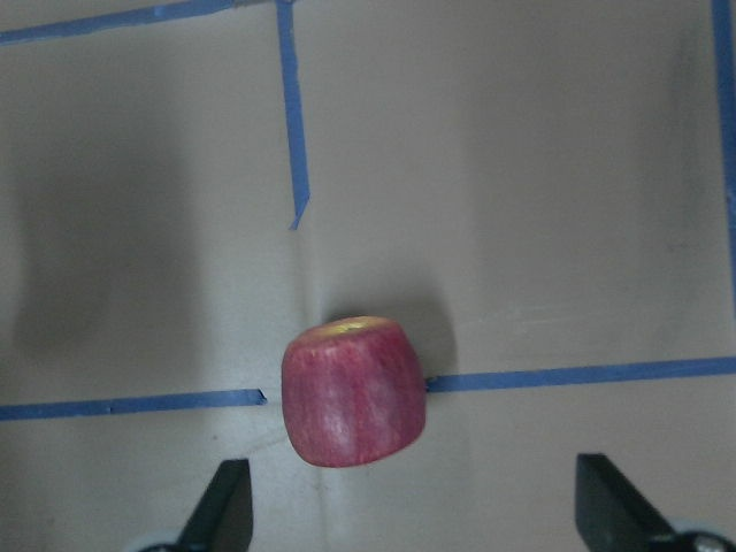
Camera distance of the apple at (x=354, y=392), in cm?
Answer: 25.9 cm
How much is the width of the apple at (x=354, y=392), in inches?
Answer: 2.9 in
